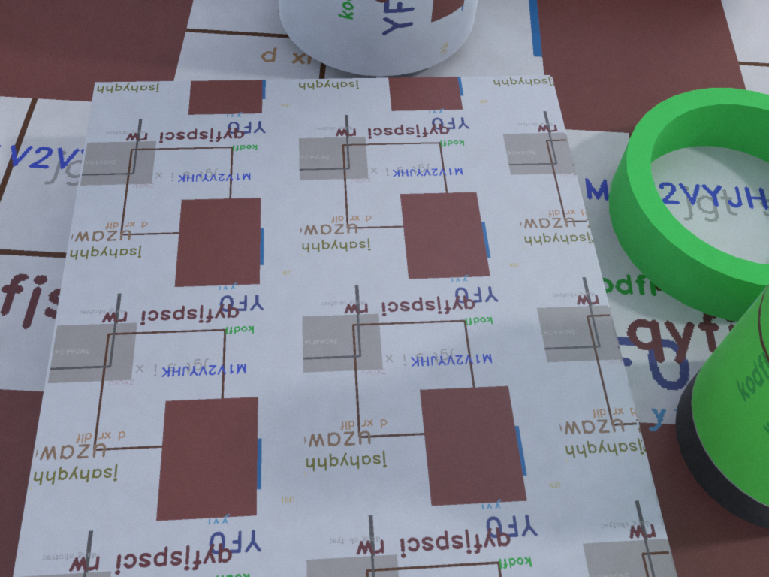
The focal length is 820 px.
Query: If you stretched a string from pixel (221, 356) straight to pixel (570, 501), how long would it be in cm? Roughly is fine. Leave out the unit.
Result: 11
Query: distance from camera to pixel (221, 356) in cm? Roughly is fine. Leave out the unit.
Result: 24
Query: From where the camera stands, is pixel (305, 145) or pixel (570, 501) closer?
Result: pixel (570, 501)
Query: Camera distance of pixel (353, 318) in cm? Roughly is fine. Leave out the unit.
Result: 25
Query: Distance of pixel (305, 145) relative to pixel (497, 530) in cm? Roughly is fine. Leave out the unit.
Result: 15
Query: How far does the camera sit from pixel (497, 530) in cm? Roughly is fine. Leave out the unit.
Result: 22
